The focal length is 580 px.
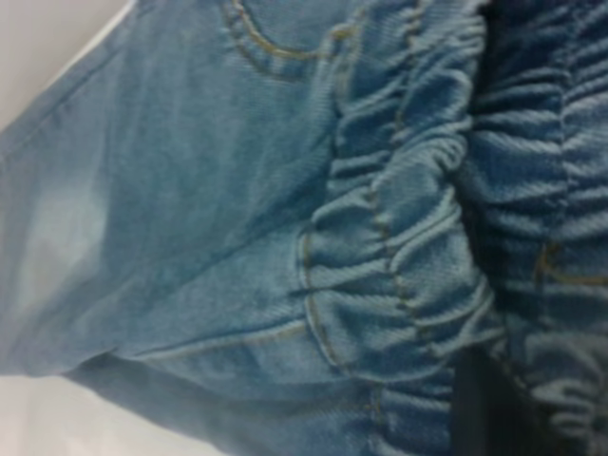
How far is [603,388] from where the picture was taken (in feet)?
0.336

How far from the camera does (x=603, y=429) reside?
3.86 inches

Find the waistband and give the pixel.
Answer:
(408, 238)
